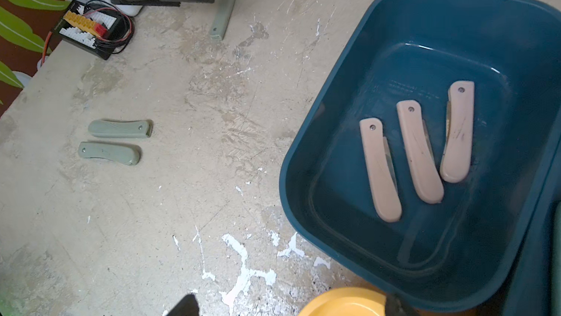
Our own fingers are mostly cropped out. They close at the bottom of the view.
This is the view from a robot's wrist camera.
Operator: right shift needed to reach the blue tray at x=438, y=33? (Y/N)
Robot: Y
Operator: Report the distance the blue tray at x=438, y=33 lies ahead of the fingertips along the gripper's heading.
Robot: Approx. 223 mm.
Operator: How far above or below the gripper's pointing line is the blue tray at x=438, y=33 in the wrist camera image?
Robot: Approximately 87 mm up.
